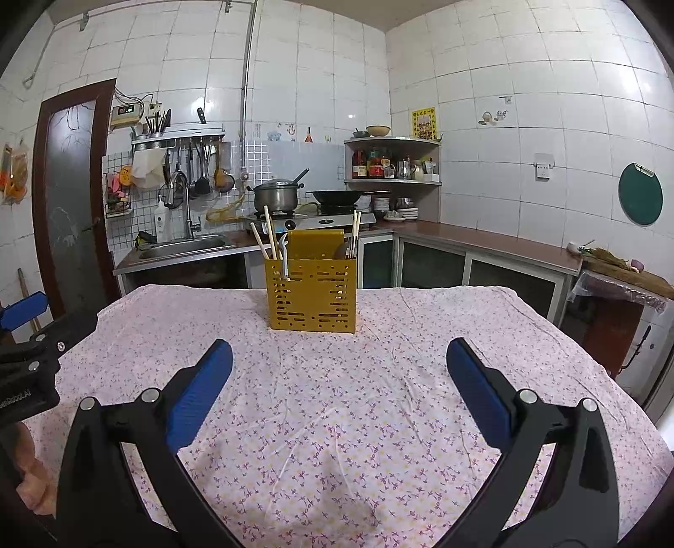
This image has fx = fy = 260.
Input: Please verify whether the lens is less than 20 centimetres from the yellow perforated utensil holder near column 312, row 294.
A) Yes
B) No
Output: B
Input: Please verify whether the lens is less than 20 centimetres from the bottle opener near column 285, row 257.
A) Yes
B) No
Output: B
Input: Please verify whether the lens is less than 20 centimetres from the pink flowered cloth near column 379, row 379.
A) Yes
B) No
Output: B
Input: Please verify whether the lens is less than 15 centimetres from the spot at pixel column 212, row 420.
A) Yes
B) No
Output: B
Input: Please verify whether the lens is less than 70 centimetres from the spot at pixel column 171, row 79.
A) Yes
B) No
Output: B
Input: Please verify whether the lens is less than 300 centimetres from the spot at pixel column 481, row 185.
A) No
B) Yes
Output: B
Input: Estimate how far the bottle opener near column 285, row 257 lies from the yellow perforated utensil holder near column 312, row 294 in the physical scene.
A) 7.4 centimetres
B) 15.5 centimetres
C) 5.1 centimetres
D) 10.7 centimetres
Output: A
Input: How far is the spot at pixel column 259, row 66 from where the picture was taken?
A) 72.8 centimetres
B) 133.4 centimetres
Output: B
